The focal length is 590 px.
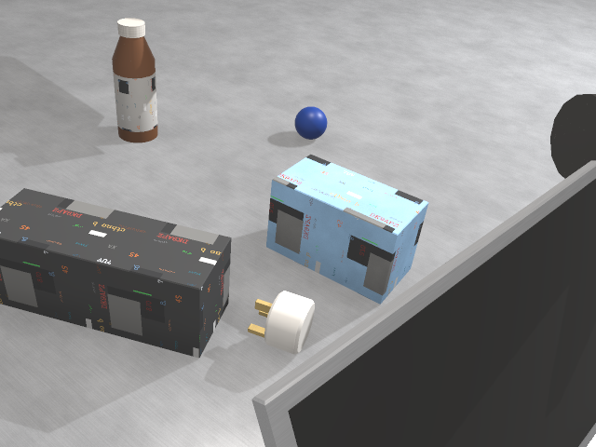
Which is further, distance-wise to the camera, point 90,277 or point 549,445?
point 90,277

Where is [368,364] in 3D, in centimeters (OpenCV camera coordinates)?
(3.0, 6.0, 25.1)

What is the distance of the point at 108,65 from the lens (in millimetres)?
916

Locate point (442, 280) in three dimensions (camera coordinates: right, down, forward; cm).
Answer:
(7.0, 2.8, 28.5)

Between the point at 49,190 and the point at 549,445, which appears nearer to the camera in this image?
the point at 549,445

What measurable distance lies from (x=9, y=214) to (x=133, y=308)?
0.127 m

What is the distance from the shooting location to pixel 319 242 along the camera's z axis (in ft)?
1.771

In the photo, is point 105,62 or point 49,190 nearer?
point 49,190

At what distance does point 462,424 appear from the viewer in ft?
0.996

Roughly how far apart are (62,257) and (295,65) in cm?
65.4

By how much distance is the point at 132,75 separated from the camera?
2.225ft

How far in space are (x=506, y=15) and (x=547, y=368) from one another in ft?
4.057

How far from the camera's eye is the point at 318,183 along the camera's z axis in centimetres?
53.9

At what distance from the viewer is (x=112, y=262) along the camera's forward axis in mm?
433

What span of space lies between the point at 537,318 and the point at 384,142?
47.3cm

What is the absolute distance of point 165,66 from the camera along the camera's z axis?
3.071 ft

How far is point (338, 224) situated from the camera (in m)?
0.518

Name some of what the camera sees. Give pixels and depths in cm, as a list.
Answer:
- bottle [134, 83]: 68.3 cm
- ball [310, 123]: 75.2 cm
- plug [285, 321]: 45.1 cm
- box [114, 271]: 43.1 cm
